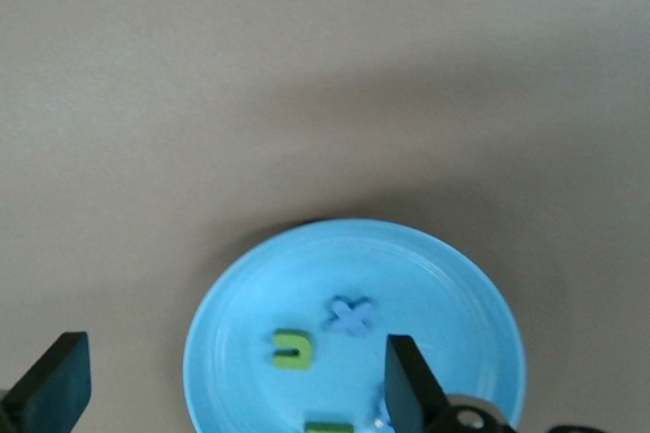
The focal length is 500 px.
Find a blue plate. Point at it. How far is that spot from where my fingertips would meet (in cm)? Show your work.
Where the fingertips would meet: at (237, 362), depth ≈ 16.4 cm
Blue plate: at (344, 283), depth ≈ 30.9 cm
Ahead = object depth - fingertip depth = 30.9 - 16.4 = 14.5 cm
Right of the fingertips ≈ 5.7 cm
Down from the fingertips ≈ 0.6 cm
Straight-line distance = sqrt(ahead^2 + right^2 + down^2) = sqrt(14.5^2 + 5.7^2 + 0.6^2) = 15.6 cm
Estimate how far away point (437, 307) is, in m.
0.307
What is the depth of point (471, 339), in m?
0.306
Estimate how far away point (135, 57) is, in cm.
29.8
